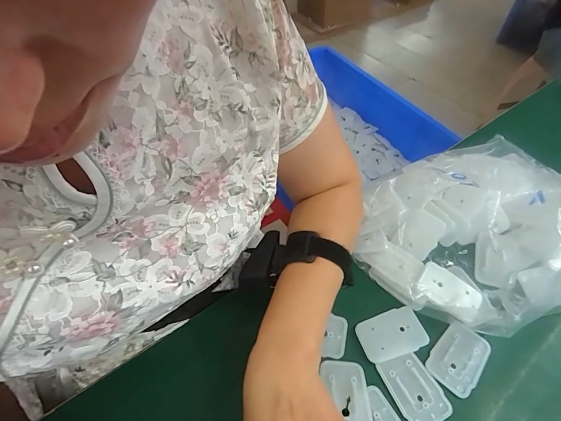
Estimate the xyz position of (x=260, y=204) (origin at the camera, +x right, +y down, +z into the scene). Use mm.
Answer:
(-16, -5, 270)

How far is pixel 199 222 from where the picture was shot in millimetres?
251

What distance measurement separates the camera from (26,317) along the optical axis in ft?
0.624

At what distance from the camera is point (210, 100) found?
8.62 inches

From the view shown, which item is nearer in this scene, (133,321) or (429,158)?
(133,321)

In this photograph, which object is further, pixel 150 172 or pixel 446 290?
pixel 446 290

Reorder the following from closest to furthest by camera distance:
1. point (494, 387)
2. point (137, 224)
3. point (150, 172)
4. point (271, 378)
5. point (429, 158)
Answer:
point (150, 172) < point (137, 224) < point (271, 378) < point (494, 387) < point (429, 158)

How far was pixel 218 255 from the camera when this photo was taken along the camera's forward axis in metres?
0.263

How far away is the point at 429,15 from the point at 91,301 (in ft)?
9.359

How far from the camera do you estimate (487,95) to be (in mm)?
1665

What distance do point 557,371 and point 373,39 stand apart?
7.099 ft

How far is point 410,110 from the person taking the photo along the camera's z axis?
80.2cm

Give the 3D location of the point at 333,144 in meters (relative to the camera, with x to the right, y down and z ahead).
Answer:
(0.056, -0.069, 0.344)

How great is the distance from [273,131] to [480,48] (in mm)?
2173

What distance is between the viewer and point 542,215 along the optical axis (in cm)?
39.0

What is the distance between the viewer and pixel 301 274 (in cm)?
29.2

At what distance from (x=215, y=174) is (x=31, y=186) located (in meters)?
0.106

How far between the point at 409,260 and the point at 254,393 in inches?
9.07

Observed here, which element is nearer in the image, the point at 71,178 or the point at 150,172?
the point at 71,178

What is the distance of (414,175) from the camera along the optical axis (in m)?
0.459

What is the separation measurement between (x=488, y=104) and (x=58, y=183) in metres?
1.943

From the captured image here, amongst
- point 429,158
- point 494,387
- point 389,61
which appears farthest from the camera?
point 389,61

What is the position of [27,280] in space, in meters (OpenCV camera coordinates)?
(-0.145, 0.040, 0.196)
